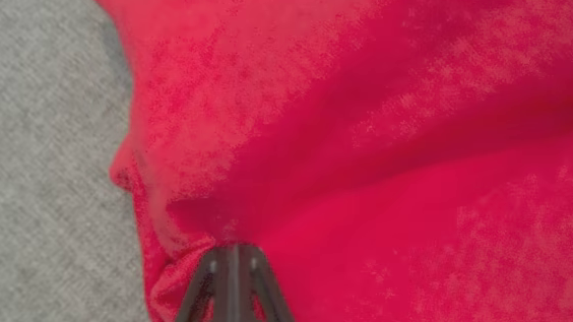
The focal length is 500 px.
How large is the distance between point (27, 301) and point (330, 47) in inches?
3.23

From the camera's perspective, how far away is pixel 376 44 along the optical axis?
9.2cm

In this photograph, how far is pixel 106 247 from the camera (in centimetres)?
10.7

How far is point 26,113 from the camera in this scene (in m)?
0.125

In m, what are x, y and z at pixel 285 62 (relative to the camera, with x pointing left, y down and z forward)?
(0.000, -0.018, 0.093)

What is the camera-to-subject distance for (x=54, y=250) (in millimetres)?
107

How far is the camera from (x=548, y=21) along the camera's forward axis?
92 millimetres

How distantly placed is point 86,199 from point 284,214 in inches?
1.89

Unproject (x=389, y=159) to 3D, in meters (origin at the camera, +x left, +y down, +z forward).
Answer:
(-0.020, 0.000, 0.101)

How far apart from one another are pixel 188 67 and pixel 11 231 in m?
0.057

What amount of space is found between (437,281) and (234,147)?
0.149ft

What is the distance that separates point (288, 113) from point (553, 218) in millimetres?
53

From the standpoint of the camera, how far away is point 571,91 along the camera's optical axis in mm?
99

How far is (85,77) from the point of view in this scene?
0.131 m

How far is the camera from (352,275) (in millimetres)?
98

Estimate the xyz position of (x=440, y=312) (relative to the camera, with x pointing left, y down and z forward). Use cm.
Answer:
(-2.8, 2.8, 9.4)

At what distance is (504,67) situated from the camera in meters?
0.094
